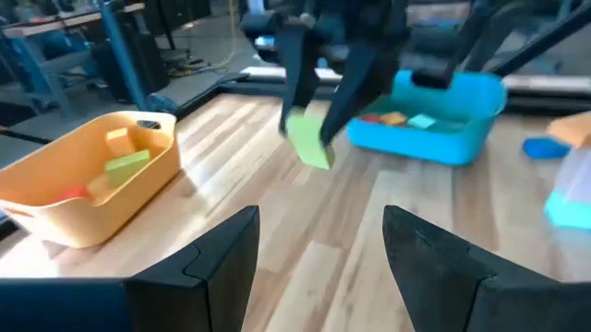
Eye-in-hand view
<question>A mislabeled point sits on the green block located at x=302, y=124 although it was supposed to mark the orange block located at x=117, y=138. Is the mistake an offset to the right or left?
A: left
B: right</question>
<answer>B</answer>
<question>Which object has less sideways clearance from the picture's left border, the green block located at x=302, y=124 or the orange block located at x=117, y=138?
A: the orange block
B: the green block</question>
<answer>A</answer>
